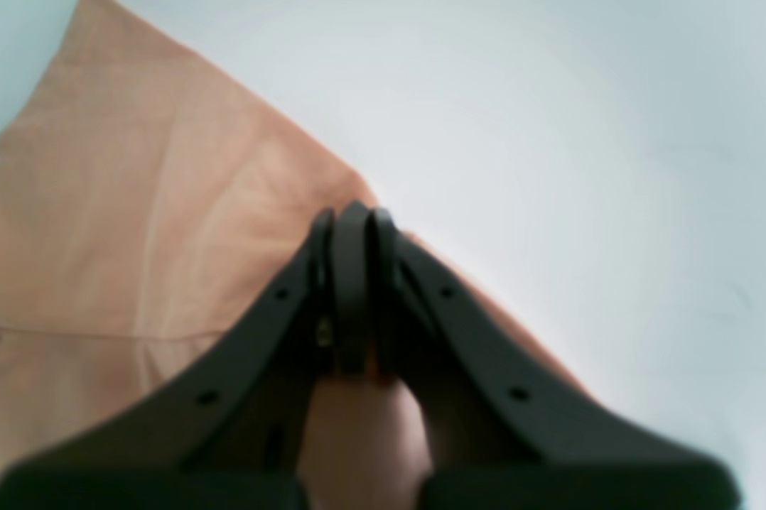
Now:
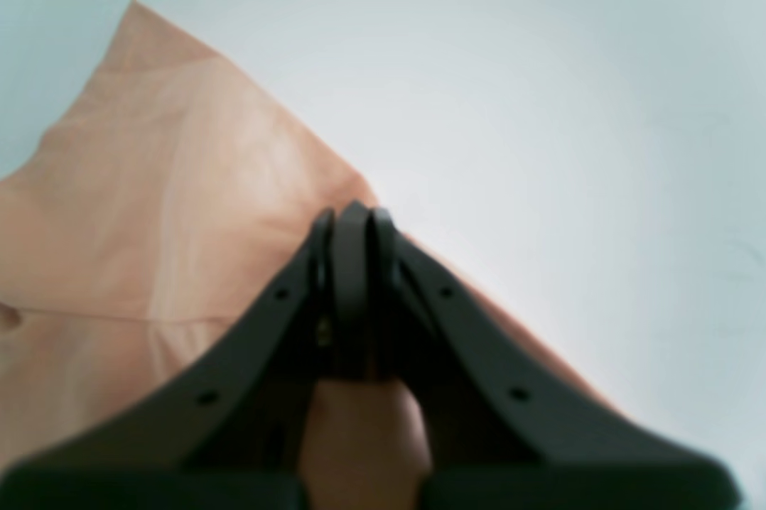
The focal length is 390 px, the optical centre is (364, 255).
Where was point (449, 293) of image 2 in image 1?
on the gripper
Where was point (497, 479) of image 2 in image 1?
on the gripper
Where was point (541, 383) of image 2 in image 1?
on the gripper
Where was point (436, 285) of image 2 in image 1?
on the gripper
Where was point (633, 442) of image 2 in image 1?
on the gripper
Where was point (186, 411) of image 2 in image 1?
on the gripper
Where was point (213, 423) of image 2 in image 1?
on the gripper
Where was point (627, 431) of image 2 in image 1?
on the gripper
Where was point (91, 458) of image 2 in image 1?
on the gripper
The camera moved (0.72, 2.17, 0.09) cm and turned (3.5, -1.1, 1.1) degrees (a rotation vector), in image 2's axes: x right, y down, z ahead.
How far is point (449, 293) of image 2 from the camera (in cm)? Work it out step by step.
Same point in image 1: it moves with the camera, so can't triangulate
Estimated depth ~ 8.3 cm
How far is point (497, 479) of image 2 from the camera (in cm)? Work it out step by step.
Same point in image 1: it moves with the camera, so can't triangulate
Estimated depth ~ 4.1 cm
